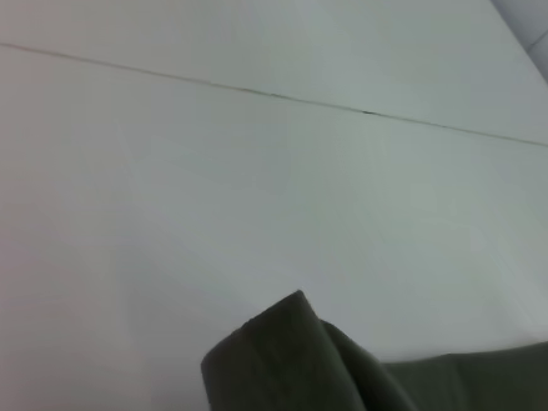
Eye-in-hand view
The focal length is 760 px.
Of the two, the surface at x=54, y=390 and the surface at x=112, y=79, which one is farther back?
The surface at x=112, y=79, by depth.
Is the surface at x=94, y=377 in front of the surface at x=269, y=230, as seen from the camera?
yes
distance the surface at x=51, y=387 and the surface at x=112, y=79
Close to 21.1 cm.
What is the distance between the camera and the surface at x=270, y=94?
Around 57.1 cm.
